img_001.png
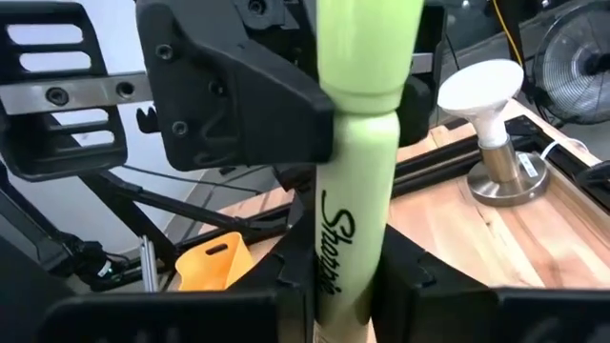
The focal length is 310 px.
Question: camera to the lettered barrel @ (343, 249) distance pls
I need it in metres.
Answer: Looks like 0.070 meters.

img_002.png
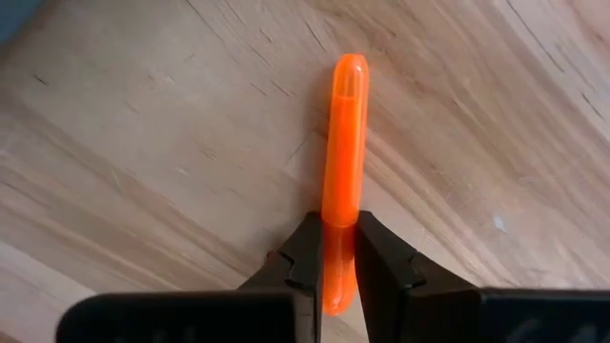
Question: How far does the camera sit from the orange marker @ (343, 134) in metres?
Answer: I'd say 0.086 meters.

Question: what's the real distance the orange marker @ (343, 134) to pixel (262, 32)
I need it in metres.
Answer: roughly 0.034 meters

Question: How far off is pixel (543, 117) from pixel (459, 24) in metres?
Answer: My estimate is 0.038 meters.

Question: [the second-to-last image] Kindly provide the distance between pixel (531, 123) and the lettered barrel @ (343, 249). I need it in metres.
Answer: 0.561 meters

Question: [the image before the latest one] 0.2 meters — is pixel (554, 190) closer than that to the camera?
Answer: No

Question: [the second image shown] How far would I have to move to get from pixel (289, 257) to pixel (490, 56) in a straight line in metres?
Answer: roughly 0.075 meters

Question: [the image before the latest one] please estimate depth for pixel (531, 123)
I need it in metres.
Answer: The camera is 0.498 meters from pixel (531, 123).

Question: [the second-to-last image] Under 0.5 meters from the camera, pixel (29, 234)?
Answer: No

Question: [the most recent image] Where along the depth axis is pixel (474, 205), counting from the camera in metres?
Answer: 0.100 meters from the camera.

